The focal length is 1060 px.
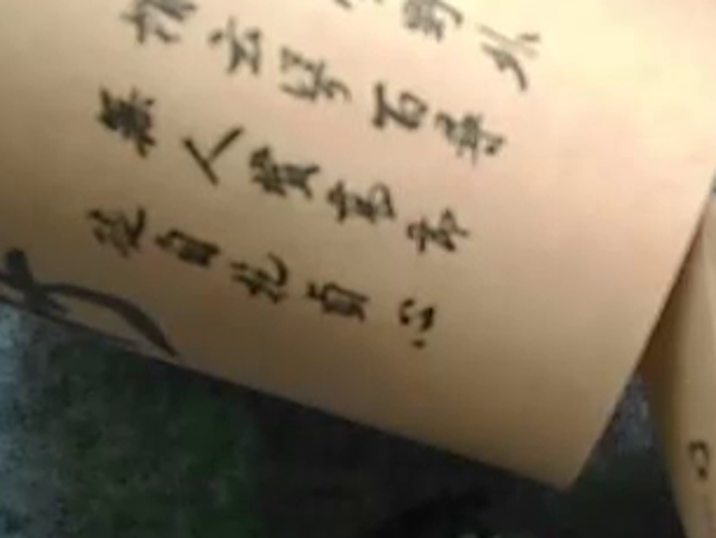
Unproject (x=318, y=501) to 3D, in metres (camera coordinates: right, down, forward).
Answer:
(-0.005, 0.031, 0.140)

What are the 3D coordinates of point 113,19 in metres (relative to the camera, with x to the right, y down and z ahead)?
(-0.018, -0.018, 0.082)

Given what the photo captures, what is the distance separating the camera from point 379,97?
8.1 cm

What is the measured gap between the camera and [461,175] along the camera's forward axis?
81 millimetres

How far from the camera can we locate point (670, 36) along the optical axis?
0.273 ft

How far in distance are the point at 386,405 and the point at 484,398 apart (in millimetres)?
10

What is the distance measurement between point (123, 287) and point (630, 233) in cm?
4.2

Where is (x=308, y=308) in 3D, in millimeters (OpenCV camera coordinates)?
(-4, 3, 88)

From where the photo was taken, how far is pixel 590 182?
80mm

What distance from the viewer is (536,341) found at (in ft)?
0.275

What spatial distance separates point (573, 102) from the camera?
8.1 cm

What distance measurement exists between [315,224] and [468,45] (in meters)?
0.018

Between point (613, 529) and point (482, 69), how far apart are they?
0.072 metres

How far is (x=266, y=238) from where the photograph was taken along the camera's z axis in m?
0.085

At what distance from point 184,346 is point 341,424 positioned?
4.8 cm

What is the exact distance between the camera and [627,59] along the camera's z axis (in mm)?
82

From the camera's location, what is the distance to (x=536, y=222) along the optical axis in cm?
8.1

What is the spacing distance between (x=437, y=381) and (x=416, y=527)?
4.2cm
